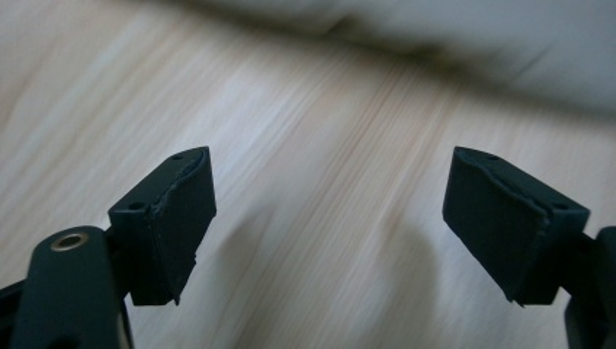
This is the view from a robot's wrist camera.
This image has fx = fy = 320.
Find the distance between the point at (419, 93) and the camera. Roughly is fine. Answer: about 14 cm
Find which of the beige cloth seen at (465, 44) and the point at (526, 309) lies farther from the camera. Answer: the beige cloth seen at (465, 44)
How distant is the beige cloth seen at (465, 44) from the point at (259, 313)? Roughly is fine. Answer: about 15 cm
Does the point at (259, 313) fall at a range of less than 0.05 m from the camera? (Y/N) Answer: N
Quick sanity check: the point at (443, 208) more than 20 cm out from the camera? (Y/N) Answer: N
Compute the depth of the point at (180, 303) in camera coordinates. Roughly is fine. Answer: about 10 cm
